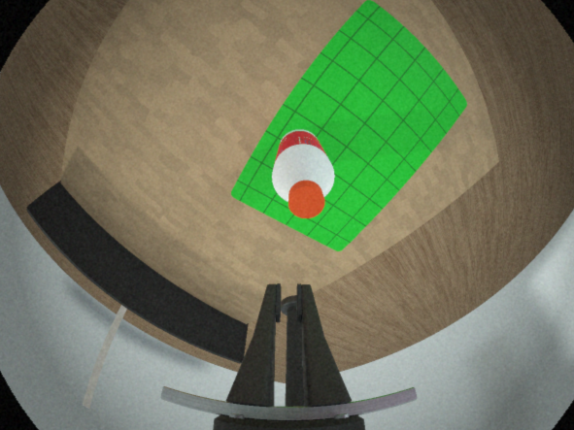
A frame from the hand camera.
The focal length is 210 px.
### What is the depth value of the point at 103,202? Roughly is fine.
15 inches

### what depth is the bottle @ 302,169 at
Roughly is fine.
7 inches

### The point at 457,248 vs the point at 211,39, which is nearer the lens?
The point at 211,39

### Seen from the camera, which is farther off, the point at 421,193 or the point at 158,276?
The point at 158,276

### Let me check the distance from the bottle @ 302,169 to the point at 499,181. Roughly is fine.
87 inches

### From where this photo was taken, how far away is the point at 499,181? Roughly is fine.
45 inches

